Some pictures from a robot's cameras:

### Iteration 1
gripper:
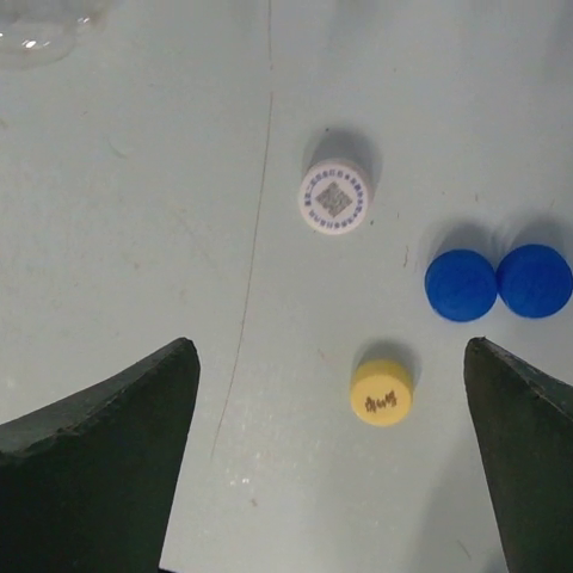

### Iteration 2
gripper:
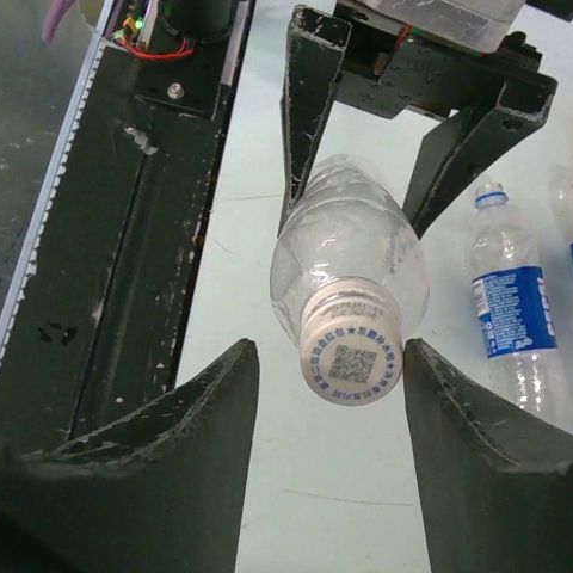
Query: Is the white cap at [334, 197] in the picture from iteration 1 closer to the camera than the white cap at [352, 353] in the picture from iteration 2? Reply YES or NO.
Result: NO
